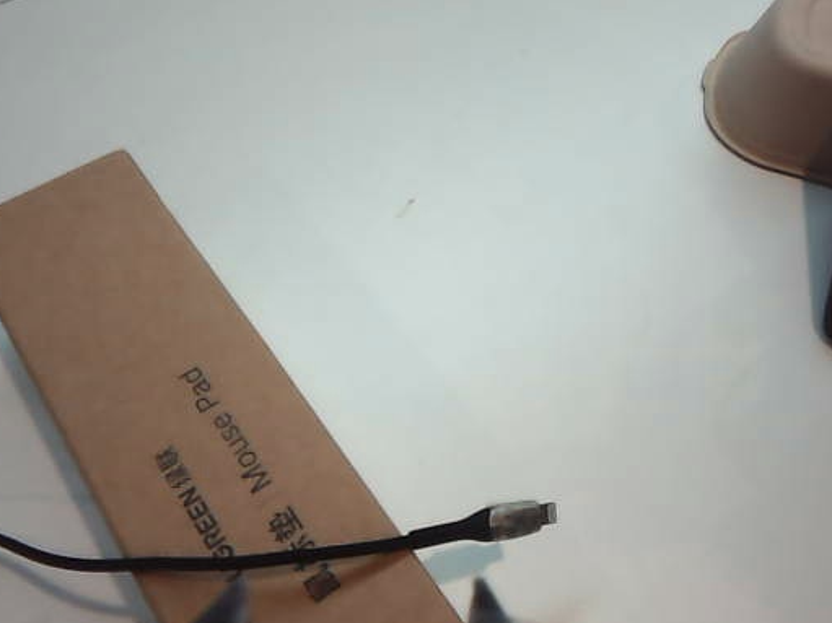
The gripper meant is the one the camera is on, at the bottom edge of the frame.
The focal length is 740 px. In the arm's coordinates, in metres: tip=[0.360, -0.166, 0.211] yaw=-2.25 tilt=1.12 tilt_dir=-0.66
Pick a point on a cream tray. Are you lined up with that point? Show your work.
Cream tray: at (792, 72)
Going straight down, the gripper lands: below the picture
Gap right in the picture ≈ 0.175 m
Gap up in the picture ≈ 0.283 m
Picture right, in the arm's axes = (cos(yaw), sin(yaw)) = (cos(-2.25), sin(-2.25)) = (-0.628, -0.778)
Picture up, in the arm's axes = (-sin(yaw), cos(yaw)) = (0.778, -0.628)
Move = gap right * picture right + gap up * picture up = 0.175 * (-0.628, -0.778) + 0.283 * (0.778, -0.628) = (0.110, -0.314) m
Target = tip + move = (0.360, -0.166) + (0.110, -0.314) = (0.470, -0.480) m
Distance to move = sqrt(0.110^2 + (-0.314)^2) = 0.333 m
Lined up (within 0.02 m)? 0.333 >= 0.02, so no
